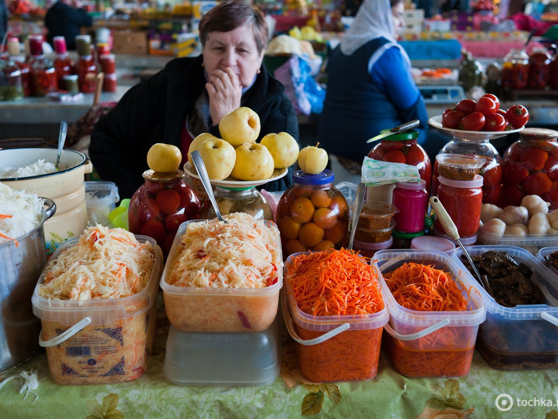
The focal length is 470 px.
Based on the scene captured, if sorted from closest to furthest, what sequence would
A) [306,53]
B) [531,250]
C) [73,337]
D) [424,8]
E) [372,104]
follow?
[73,337], [531,250], [372,104], [306,53], [424,8]

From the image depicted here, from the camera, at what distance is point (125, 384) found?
115 cm

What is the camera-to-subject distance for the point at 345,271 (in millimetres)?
1231

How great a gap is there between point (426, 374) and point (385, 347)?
135 mm

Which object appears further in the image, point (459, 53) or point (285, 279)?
point (459, 53)

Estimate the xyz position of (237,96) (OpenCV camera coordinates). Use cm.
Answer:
(-21, -58, 240)

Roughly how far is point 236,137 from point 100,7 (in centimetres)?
739

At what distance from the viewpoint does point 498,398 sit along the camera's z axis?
1.17 m

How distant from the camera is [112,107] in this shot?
133 inches

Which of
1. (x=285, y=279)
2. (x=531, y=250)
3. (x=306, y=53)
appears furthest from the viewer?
(x=306, y=53)

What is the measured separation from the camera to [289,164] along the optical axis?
152 cm

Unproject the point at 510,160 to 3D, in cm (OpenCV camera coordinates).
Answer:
(87, -18, 178)

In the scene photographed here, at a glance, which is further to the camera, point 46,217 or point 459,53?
point 459,53

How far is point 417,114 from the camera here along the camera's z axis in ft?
12.3

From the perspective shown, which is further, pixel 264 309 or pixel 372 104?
pixel 372 104

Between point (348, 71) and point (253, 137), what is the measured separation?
8.23 ft

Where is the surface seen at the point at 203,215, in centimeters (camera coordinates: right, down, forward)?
(-24, 2, 148)

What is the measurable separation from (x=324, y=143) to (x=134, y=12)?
414 centimetres

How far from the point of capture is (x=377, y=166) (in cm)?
162

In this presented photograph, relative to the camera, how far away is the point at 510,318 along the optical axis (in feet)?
3.92

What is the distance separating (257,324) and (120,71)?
5152mm

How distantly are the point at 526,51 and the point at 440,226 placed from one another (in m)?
4.93

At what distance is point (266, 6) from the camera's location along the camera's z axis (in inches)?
277
